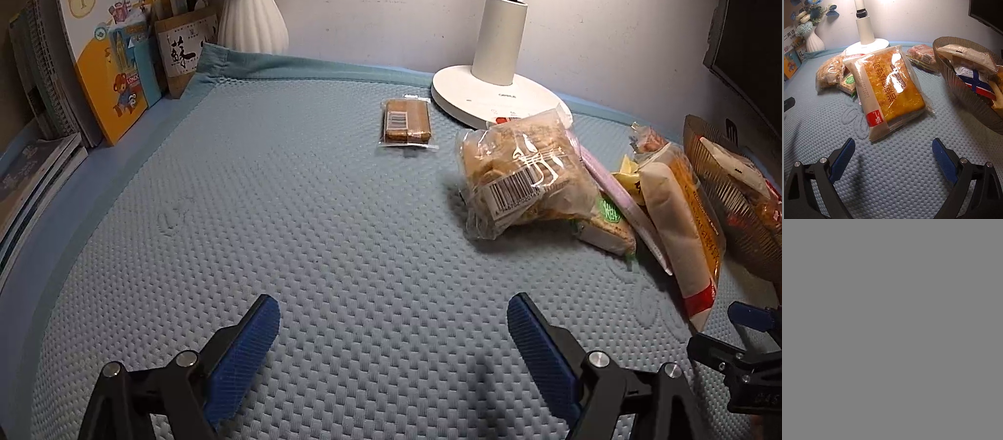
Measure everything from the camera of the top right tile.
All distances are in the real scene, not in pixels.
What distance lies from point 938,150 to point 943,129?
4.6 centimetres

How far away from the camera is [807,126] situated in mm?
151

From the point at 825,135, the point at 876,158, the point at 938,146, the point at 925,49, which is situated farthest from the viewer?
the point at 925,49

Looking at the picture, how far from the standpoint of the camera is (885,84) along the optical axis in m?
0.131

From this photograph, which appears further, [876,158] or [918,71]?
[918,71]

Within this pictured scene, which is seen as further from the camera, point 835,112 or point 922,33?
point 922,33

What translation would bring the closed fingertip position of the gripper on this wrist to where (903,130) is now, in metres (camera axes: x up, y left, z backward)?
(0.010, -0.013, -0.009)

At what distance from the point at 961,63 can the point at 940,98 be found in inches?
2.76

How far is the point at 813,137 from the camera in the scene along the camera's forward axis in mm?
138

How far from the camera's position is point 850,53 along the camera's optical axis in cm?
26.1

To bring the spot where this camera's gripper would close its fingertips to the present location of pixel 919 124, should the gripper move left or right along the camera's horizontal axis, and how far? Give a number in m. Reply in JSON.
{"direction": "right", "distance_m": 0.036}

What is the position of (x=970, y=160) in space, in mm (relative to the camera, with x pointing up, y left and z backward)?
(-69, -106, -100)

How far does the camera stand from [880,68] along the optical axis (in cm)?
13.7

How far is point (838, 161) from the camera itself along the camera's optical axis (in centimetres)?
6.9

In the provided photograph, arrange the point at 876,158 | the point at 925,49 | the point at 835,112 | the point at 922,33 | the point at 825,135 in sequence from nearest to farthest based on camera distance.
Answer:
the point at 876,158
the point at 825,135
the point at 835,112
the point at 925,49
the point at 922,33

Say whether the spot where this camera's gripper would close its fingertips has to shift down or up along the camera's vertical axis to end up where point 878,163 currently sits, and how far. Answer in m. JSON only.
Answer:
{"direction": "down", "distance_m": 0.028}

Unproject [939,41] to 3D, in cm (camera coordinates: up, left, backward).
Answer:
(13.7, -9.3, -16.1)

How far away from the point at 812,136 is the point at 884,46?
0.287 meters

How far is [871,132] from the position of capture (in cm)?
12.2

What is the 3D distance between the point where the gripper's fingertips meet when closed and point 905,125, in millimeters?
27

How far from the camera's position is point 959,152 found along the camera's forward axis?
0.111 meters

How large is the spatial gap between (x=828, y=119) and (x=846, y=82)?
76 mm

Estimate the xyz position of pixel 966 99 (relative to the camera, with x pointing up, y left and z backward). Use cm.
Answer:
(1.2, -8.3, -9.8)

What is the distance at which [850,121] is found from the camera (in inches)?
5.96

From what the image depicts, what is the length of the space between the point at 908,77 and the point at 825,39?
0.504 metres

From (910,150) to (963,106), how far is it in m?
0.116
